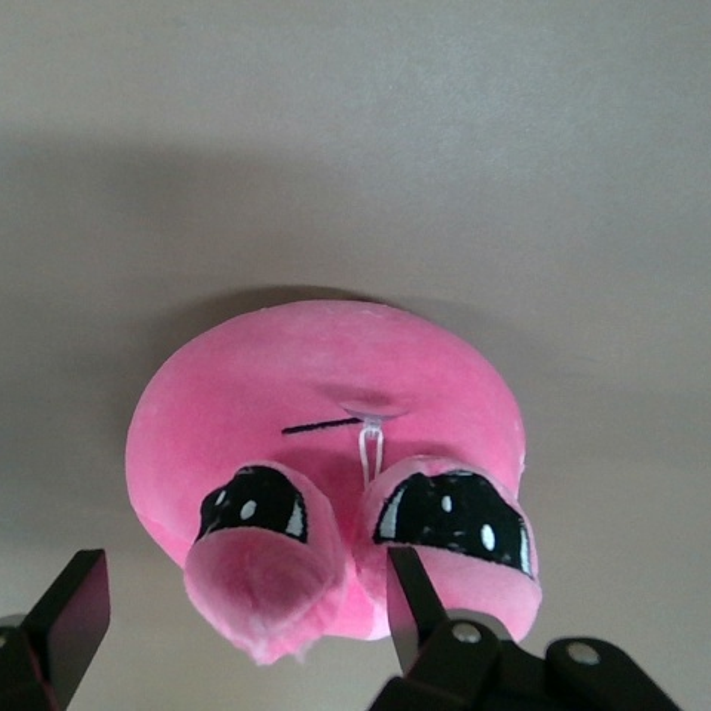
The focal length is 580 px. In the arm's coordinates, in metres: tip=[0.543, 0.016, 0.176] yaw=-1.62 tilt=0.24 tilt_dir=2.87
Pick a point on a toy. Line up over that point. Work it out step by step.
Toy: at (316, 436)
Where the gripper would land: (247, 566)
Offset right in the picture: about 0.019 m
Offset up in the picture: about 0.015 m
Picture right, in the arm's axes = (cos(yaw), sin(yaw)) = (cos(-1.62), sin(-1.62)) = (-0.049, -0.999)
Picture up, in the arm's axes = (-sin(yaw), cos(yaw)) = (0.999, -0.049)
Move = offset right * picture right + offset up * picture up = 0.019 * (-0.049, -0.999) + 0.015 * (0.999, -0.049) = (0.014, -0.020) m
Target = tip + move = (0.543, 0.016) + (0.014, -0.020) = (0.557, -0.004) m
Length of the move = sqrt(0.014^2 + (-0.020)^2) = 0.024 m
Lined up before the move (within 0.02 m)? 0.024 >= 0.02, so no
